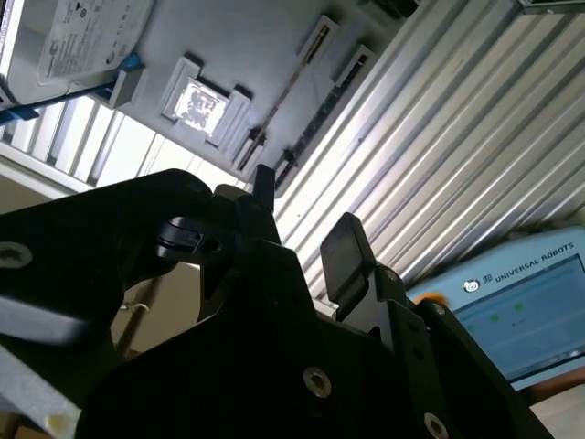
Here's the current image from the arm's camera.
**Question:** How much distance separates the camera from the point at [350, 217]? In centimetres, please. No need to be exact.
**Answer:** I'd say 15 centimetres.

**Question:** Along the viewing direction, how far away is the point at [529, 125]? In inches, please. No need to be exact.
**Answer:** I'd say 13 inches.

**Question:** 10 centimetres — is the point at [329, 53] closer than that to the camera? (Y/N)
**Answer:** N.

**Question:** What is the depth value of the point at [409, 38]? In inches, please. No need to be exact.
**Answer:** The depth is 12 inches.

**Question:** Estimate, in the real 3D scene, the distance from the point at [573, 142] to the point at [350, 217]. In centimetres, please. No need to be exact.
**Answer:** approx 32 centimetres

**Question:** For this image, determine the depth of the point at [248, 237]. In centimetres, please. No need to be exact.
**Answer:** Approximately 10 centimetres.

